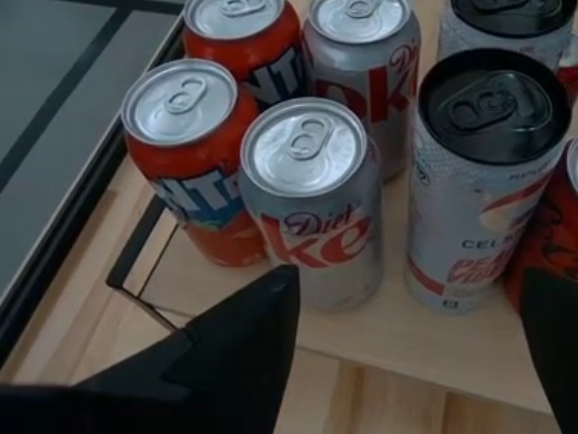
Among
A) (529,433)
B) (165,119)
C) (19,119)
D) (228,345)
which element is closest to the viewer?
(228,345)

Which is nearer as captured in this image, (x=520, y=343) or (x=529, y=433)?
(x=520, y=343)

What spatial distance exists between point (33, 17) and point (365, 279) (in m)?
2.303

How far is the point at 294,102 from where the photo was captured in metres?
0.222

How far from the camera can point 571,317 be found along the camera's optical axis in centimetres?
7.8

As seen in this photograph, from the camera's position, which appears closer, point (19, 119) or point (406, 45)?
point (406, 45)

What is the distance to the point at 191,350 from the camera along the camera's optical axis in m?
0.071

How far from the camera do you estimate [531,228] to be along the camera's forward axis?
213 mm

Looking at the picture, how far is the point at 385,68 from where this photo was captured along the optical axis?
24.4 centimetres

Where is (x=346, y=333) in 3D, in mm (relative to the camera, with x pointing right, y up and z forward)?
(34, -68, 291)

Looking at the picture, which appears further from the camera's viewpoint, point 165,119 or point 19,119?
point 19,119

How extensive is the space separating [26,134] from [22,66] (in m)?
0.352

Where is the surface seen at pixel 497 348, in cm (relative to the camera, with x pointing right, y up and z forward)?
(11.8, -7.5, 26.9)

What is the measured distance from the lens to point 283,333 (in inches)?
3.68

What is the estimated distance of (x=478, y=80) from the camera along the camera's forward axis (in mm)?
174

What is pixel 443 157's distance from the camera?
0.539ft

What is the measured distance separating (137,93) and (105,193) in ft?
1.106

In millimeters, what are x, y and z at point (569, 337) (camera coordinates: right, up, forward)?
(48, -21, 79)

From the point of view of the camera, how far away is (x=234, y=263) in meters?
0.314

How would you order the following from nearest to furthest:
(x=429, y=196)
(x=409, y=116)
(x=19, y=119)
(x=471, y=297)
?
(x=429, y=196) → (x=471, y=297) → (x=409, y=116) → (x=19, y=119)

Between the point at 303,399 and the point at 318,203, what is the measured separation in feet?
0.884

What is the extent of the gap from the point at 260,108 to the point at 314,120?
0.262 feet

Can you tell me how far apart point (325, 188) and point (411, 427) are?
0.910ft
